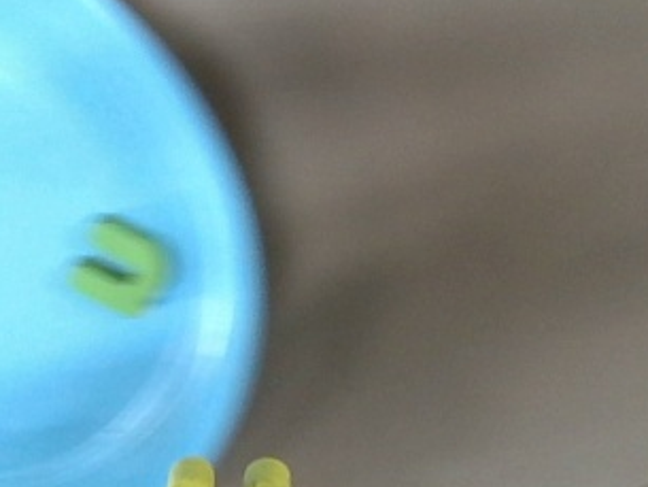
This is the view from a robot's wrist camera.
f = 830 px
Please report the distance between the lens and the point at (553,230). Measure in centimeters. 22.6 centimeters
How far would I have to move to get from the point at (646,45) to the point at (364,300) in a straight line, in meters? 0.098 meters
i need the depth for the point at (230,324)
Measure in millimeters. 210 millimeters
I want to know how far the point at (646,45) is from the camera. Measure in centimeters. 20.9 centimeters
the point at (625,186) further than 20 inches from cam Nope
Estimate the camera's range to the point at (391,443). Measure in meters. 0.251 meters
